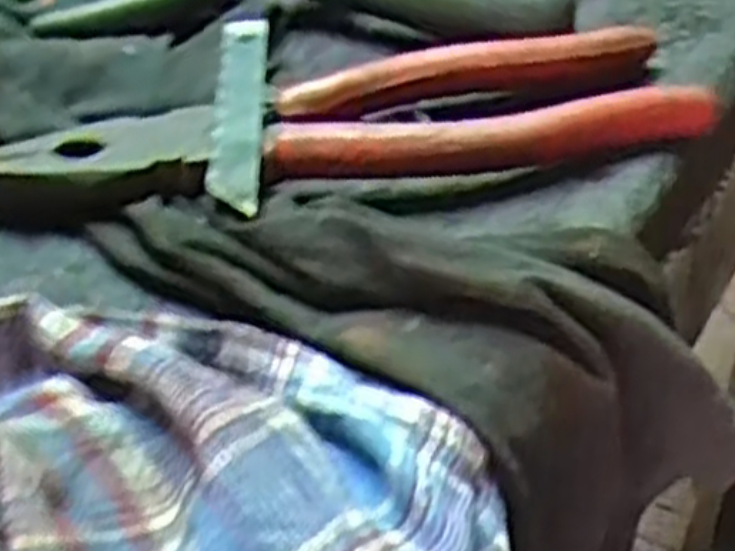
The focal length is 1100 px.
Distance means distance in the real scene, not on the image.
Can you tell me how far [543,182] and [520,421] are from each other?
0.281ft

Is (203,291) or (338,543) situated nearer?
(338,543)

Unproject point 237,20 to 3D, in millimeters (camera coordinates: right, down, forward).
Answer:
(-40, -78, 339)

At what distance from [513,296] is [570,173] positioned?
0.223ft

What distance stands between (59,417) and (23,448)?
1.7 centimetres

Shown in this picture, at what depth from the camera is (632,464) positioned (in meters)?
0.31

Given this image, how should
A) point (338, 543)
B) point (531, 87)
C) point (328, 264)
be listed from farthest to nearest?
point (531, 87) > point (328, 264) > point (338, 543)

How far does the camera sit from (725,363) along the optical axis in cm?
53.8

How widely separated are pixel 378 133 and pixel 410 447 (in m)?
0.10

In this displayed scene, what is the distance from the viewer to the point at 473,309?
252 millimetres

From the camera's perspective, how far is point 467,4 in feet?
1.15

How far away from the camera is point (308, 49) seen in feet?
1.21

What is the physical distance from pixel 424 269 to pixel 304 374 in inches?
1.53

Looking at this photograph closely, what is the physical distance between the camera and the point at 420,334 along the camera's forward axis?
25.1 cm

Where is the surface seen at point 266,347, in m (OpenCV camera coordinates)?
(-0.022, 0.016, 0.238)

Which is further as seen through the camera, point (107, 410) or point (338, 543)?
point (107, 410)

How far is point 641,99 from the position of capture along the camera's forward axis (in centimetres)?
30.5

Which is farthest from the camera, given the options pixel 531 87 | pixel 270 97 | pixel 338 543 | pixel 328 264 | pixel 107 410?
pixel 531 87

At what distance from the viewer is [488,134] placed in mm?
294

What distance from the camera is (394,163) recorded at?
295 millimetres

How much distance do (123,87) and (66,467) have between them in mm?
138

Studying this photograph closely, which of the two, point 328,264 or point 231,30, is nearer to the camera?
point 328,264

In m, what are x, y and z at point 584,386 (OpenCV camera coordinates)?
(0.050, 0.026, 0.256)
